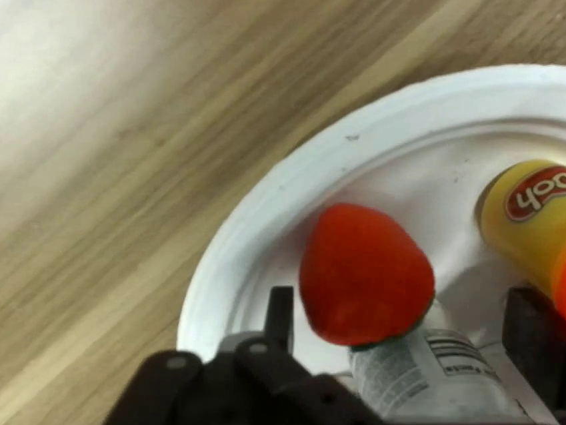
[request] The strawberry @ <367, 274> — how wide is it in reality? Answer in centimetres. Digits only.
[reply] 4.1
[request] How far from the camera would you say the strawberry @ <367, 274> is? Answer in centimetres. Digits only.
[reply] 14.2
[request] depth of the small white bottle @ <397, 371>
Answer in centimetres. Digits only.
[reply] 14.4
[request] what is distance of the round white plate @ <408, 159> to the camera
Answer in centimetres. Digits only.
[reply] 16.6
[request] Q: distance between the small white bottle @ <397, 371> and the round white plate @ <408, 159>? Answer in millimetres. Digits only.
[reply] 70
